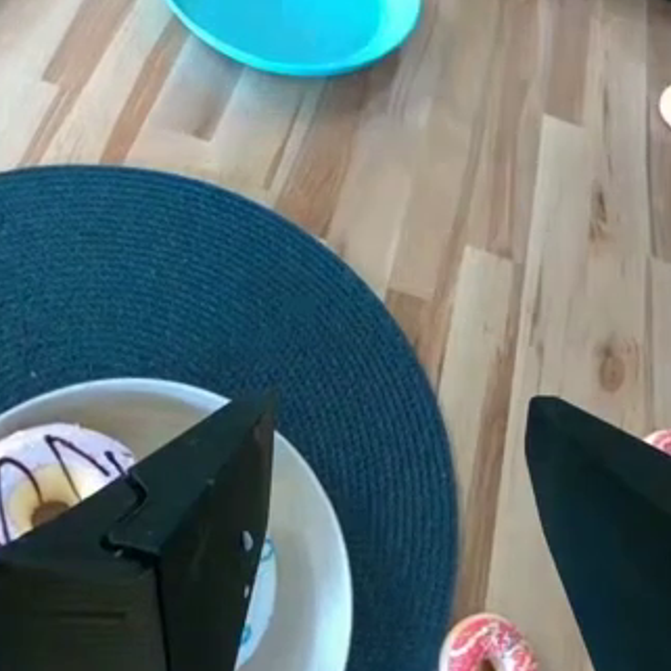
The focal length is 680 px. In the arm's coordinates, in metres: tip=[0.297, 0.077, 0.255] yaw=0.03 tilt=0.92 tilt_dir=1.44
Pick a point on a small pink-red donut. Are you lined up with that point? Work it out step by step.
Small pink-red donut: pixel (486, 640)
Where the gripper would land if it went straight down: (272, 625)
Offset right in the picture: about 0.106 m
Offset up in the picture: about -0.004 m
Picture right, in the arm's axes = (cos(yaw), sin(yaw)) = (cos(0.03), sin(0.03)) = (1.000, 0.030)
Picture up, in the arm's axes = (-sin(yaw), cos(yaw)) = (-0.030, 1.000)
Move = offset right * picture right + offset up * picture up = 0.106 * (1.000, 0.030) + (-0.004) * (-0.030, 1.000) = (0.106, -0.001) m
New position = tip + move = (0.297, 0.077) + (0.106, -0.001) = (0.403, 0.076) m
Length of the move = sqrt(0.106^2 + (-0.001)^2) = 0.106 m
Lined up (within 0.02 m)? 0.106 >= 0.02, so no
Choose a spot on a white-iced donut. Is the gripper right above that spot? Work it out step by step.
White-iced donut: pixel (44, 469)
Where the gripper would land if it went straight down: (272, 625)
Offset right in the picture: about -0.106 m
Offset up in the picture: about 0.056 m
Picture right, in the arm's axes = (cos(yaw), sin(yaw)) = (cos(0.03), sin(0.03)) = (1.000, 0.030)
Picture up, in the arm's axes = (-sin(yaw), cos(yaw)) = (-0.030, 1.000)
Move = offset right * picture right + offset up * picture up = -0.106 * (1.000, 0.030) + 0.056 * (-0.030, 1.000) = (-0.108, 0.053) m
New position = tip + move = (0.297, 0.077) + (-0.108, 0.053) = (0.189, 0.130) m
Length of the move = sqrt((-0.108)^2 + 0.053^2) = 0.120 m
Lined up (within 0.02 m)? 0.120 >= 0.02, so no
